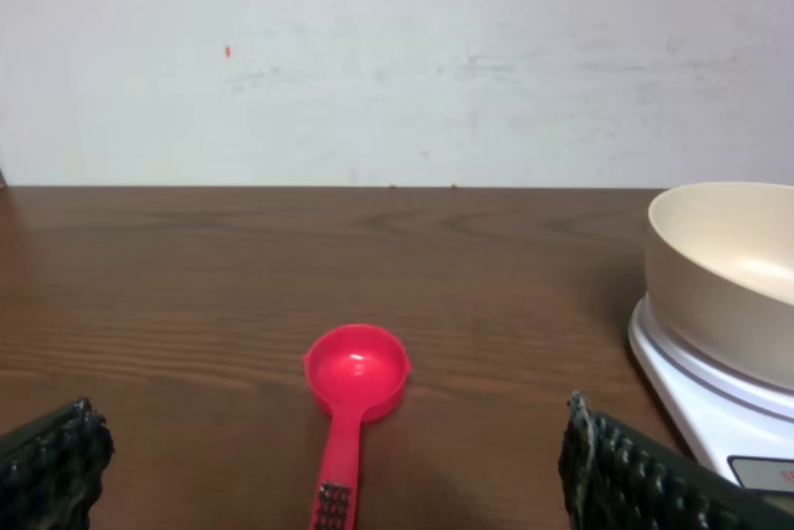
1. In this image, how far are the gripper's fingertips from the red scoop (cm)? Format: JSON
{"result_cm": 22.7}
2. From fingertips to the bowl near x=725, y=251, what's the distance (cm)? Format: JSON
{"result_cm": 37.8}
3. In the direction the fingers point, how far is the scale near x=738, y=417 ahead of the jaws (cm)? Format: JSON
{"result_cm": 12.8}
4. what's the side-to-side gap from the fingers to the scale
Report lengths in cm. Format: JSON Use signs: + is left.
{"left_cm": -22.2}
5. How far forward is the thin handle, measured from the fingertips along where the gripper points (cm)? Format: JSON
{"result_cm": 9.8}
6. Am I supposed to move up or down in my camera frame to point at the thin handle? Format: JSON
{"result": "down"}
